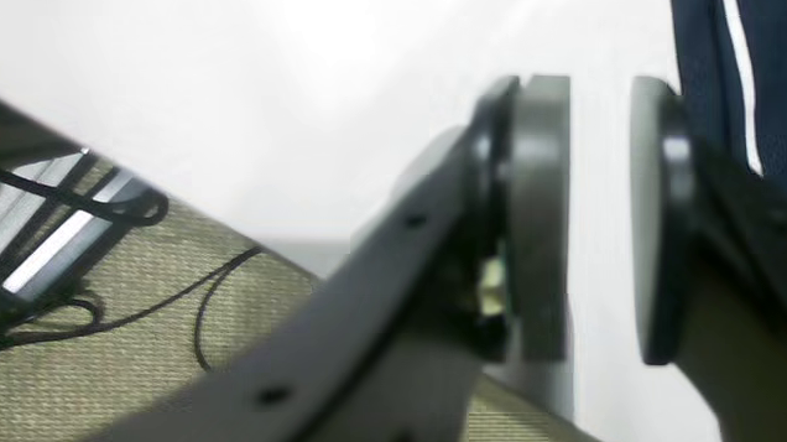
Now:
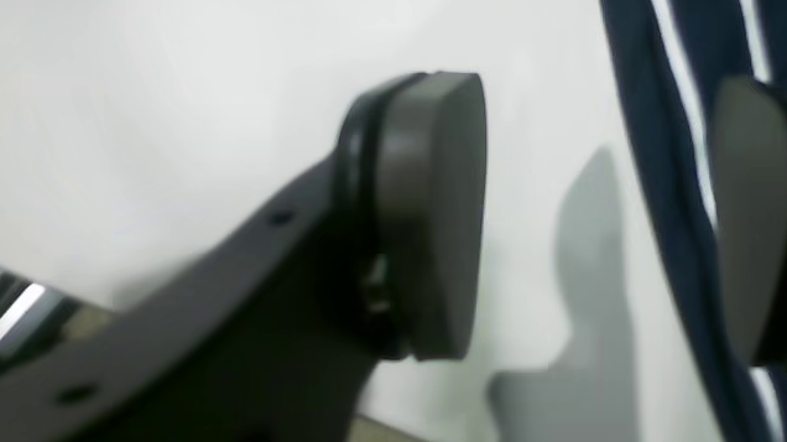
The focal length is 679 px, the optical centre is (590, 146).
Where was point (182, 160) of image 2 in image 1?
[283, 77]
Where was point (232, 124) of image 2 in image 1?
[330, 48]
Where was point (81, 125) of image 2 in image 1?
[194, 35]
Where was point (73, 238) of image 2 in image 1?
[180, 141]
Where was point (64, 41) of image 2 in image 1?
out of view
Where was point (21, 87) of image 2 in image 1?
out of view
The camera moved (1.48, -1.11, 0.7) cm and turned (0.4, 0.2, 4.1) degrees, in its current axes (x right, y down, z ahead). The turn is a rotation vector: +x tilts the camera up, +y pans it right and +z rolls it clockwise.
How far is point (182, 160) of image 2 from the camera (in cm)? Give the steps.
Same point in image 1: (283, 77)
Lens distortion: small
Corrected for the turn = (283, 77) rotated by (-0.4, -0.2, -4.1) degrees = (276, 104)
Parallax in x = 276 − 182 = 94 px
Pixels from centre = 276 − 590 = -314 px
Depth = (focal length × move right − pixels from centre × move ahead) / parallax = (679 × 1.48 − (-314) × 0.7) / 94 = (1004.92 − (-219.8)) / 94 = 1224.72 / 94 = 13.0 cm
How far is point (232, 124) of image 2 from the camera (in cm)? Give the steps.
Same point in image 1: (330, 48)
Lens distortion: small
Corrected for the turn = (330, 48) rotated by (-0.4, -0.2, -4.1) degrees = (321, 72)
Parallax in x = 321 − 232 = 89 px
Pixels from centre = 321 − 590 = -269 px
Depth = (focal length × move right − pixels from centre × move ahead) / parallax = (679 × 1.48 − (-269) × 0.7) / 89 = (1004.92 − (-188.3)) / 89 = 1193.22 / 89 = 13.4 cm
